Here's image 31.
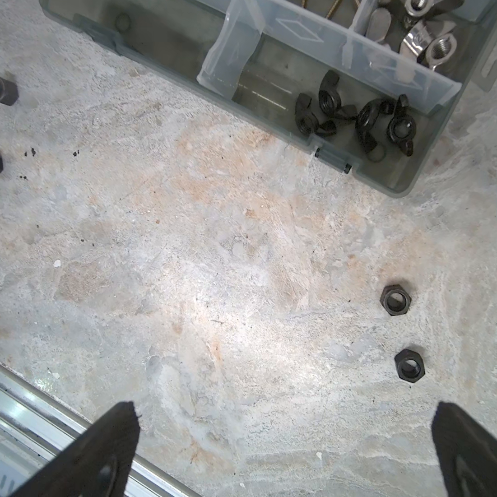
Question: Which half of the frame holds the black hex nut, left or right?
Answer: right

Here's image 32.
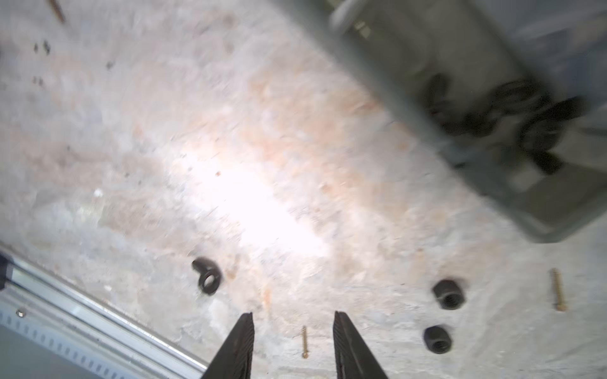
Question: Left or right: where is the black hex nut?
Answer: right

